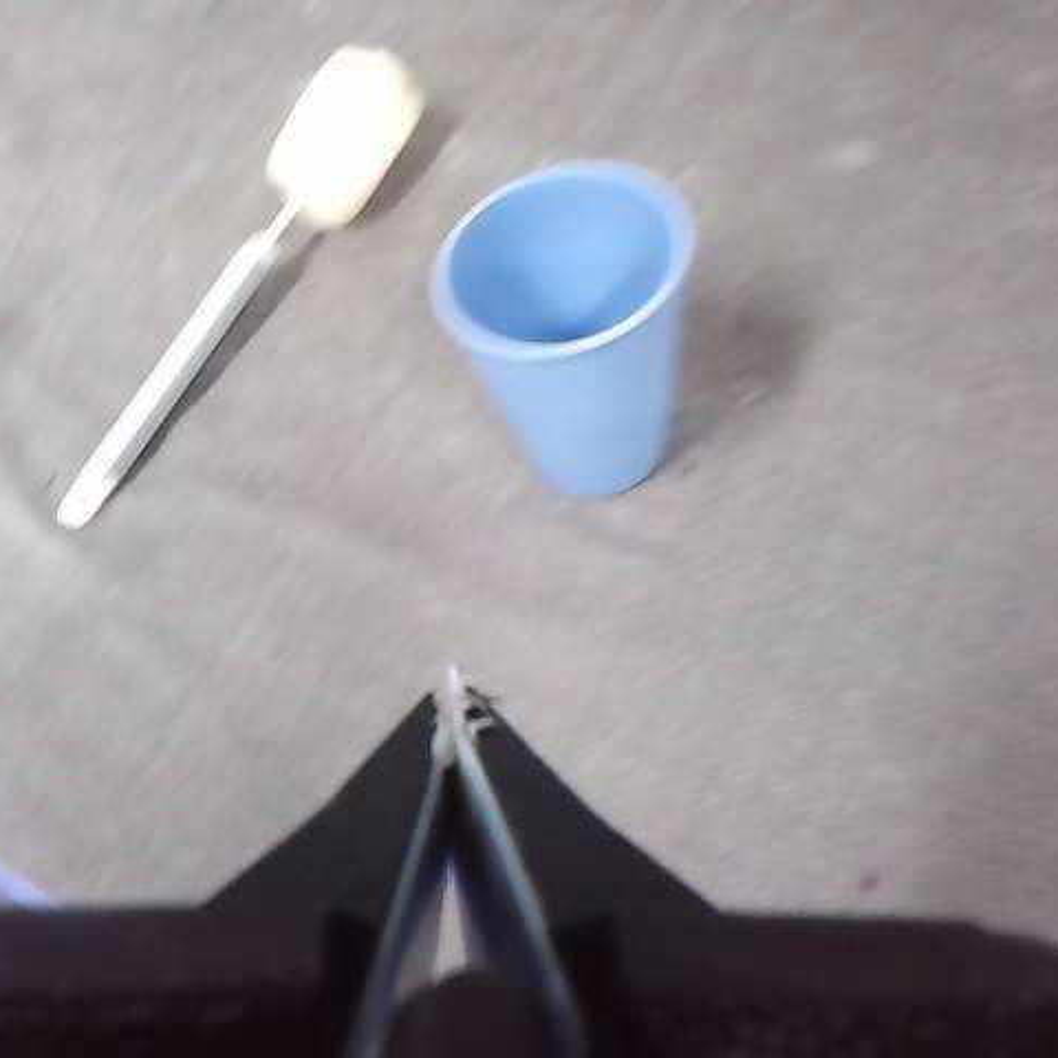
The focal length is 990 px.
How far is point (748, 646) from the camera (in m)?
0.35
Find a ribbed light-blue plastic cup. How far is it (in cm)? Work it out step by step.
Location: (560, 276)
Edge pixels: (536, 468), (575, 162)
Span in the image = √((575 - 536)² + (468 - 162)²) = 308 px
Real span ≈ 11.2 cm
Depth = focal length × real span / span in the image = 990 × 11.2 / 308 = 36.0 cm
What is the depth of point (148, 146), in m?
0.59
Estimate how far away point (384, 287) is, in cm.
48.7
